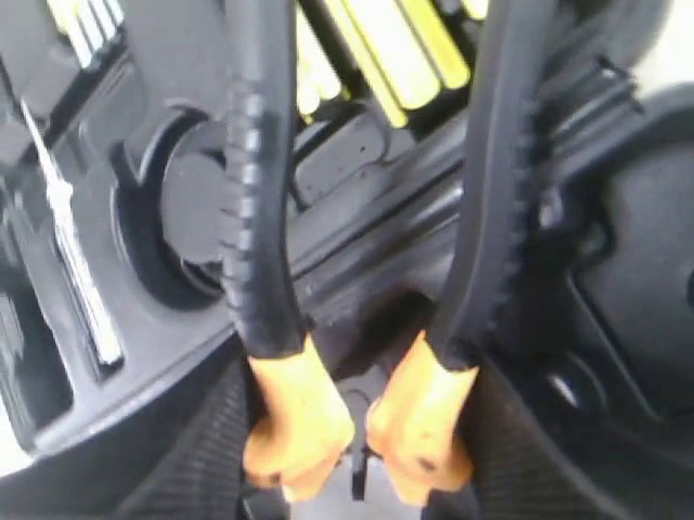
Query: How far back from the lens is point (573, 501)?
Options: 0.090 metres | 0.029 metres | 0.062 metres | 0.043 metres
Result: 0.062 metres
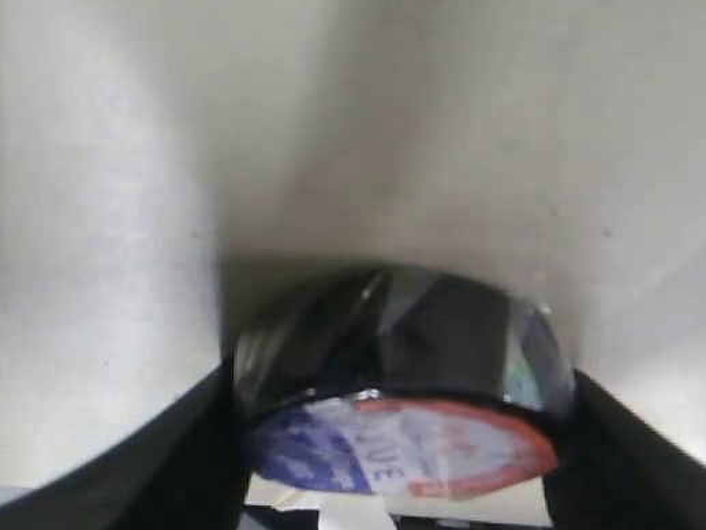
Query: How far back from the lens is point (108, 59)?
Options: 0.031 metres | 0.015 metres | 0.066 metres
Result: 0.066 metres
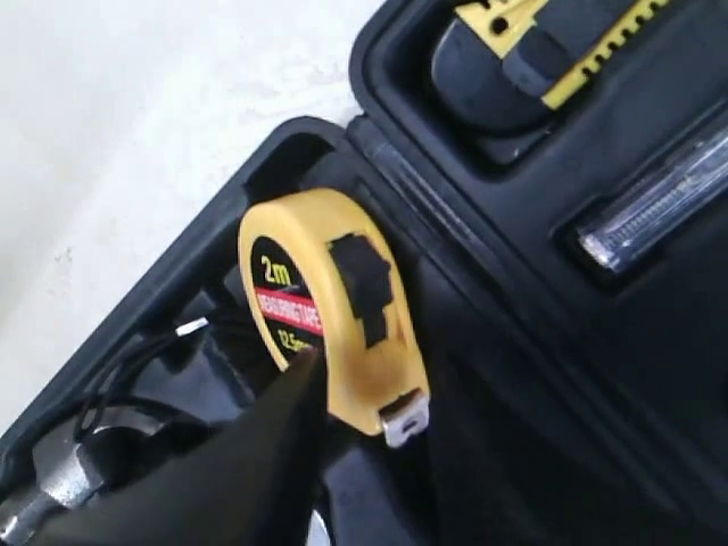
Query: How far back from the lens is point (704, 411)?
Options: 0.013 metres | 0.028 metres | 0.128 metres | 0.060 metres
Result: 0.128 metres
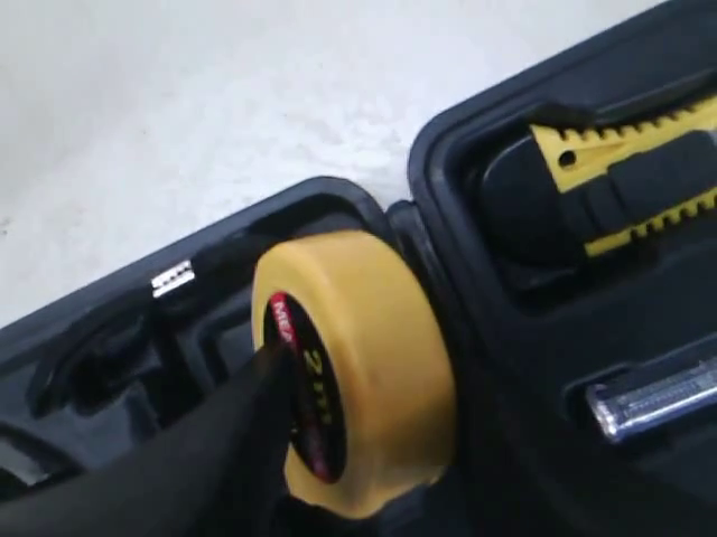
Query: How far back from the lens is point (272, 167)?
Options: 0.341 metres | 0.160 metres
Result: 0.160 metres
